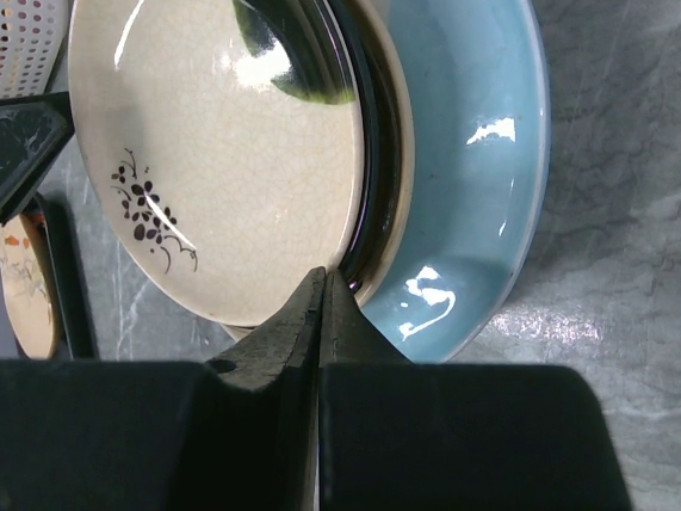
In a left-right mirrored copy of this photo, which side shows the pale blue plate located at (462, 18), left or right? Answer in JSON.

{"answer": "left"}

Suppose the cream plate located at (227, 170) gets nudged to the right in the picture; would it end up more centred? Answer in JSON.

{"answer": "yes"}

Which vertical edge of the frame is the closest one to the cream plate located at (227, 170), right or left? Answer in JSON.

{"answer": "left"}

